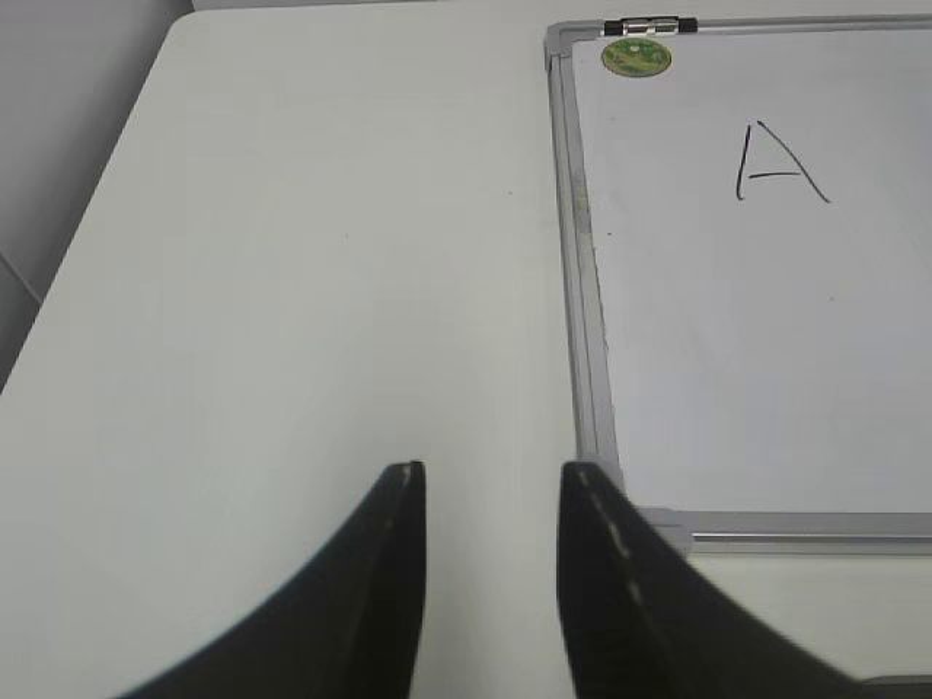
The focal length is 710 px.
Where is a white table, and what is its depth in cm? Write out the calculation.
Location: (321, 261)
Endpoints: (24, 349), (565, 349)
Span in the image = 565 - 24 = 541 px
Physical span ≈ 32.7 cm
Depth = focal length × physical span / span in the image = 710 × 32.7 / 541 = 42.9 cm
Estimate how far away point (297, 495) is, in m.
0.372
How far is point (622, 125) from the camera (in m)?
0.548
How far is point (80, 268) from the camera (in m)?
0.478
